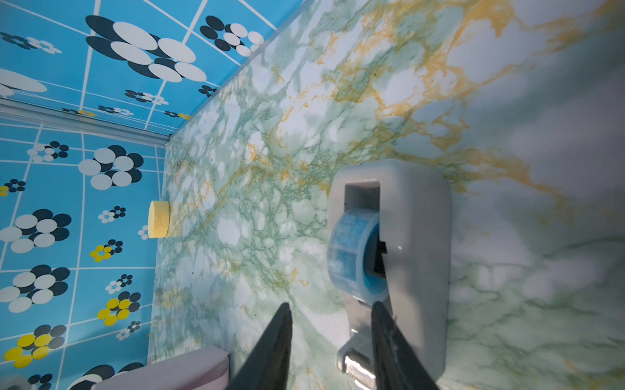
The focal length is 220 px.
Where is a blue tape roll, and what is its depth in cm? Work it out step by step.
Location: (350, 252)
Edge pixels: (327, 260), (375, 255)
Span in the image = √((375 - 327)² + (260 - 255)²) = 48 px
Actual span ≈ 2.3 cm
Depth = focal length · actual span / span in the image = 220 · 2.3 / 48 = 10.5 cm
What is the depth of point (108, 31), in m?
0.350
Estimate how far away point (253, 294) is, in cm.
27.4
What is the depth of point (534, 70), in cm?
10.8
